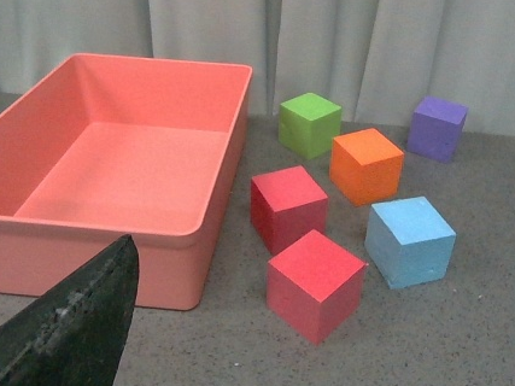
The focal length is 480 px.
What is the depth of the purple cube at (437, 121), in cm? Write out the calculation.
Real size ≈ 7.8 cm
Edges: (427, 155), (444, 100)
Size in pixels = √((444 - 427)² + (155 - 100)²) = 58 px
Depth = focal length · real size / size in pixels = 480 · 7.8 / 58 = 64.6 cm
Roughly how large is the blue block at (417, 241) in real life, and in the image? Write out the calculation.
Real size ≈ 8.8 cm
Edges: (367, 248), (455, 236)
Size in pixels = √((455 - 367)² + (248 - 236)²) = 89 px
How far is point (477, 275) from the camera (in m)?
0.48
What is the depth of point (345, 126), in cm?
72.3
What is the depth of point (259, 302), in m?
0.44
